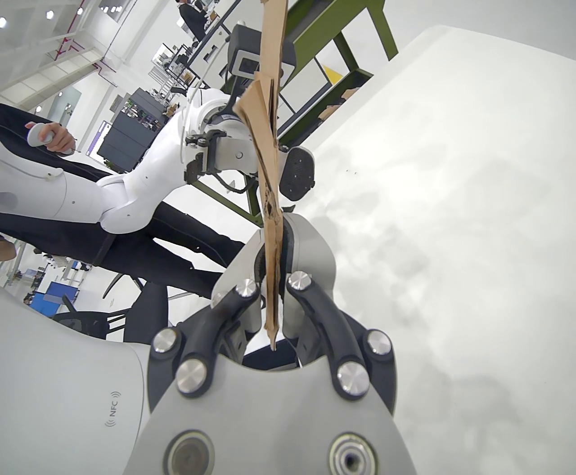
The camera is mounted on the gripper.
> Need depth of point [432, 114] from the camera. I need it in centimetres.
36.6 centimetres.
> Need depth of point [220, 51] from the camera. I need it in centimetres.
128.3 centimetres.
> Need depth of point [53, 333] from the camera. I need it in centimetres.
25.0 centimetres.
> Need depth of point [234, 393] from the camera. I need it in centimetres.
5.6 centimetres.
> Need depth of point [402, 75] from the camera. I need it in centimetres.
45.0 centimetres.
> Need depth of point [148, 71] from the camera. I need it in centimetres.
494.8 centimetres.
